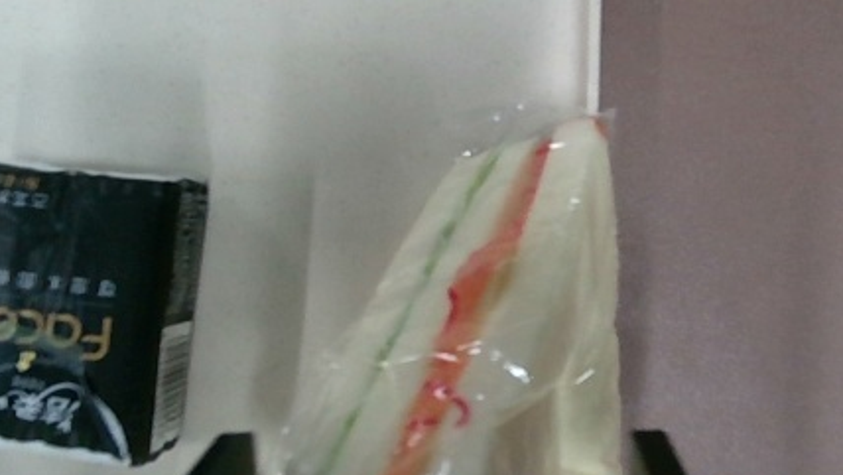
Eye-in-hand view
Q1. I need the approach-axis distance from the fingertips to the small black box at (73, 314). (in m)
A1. 0.038 m

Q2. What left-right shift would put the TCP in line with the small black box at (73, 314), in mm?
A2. left: 97 mm

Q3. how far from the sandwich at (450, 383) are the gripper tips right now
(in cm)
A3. 1.4 cm

